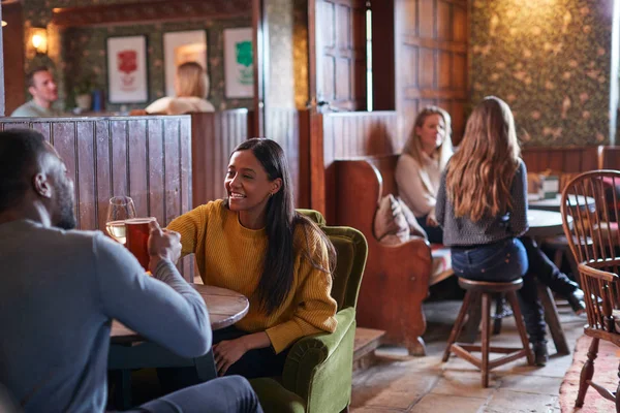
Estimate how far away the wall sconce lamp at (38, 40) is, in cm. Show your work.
Edges: (39, 27), (39, 53)
True size: about 28.2 cm
Size in pixels = 53 - 27 = 26 px
Focal length: about 820 px
Distance from the camera = focal length * true size / size in pixels = 820 * 28.2 / 26 = 889.4 cm
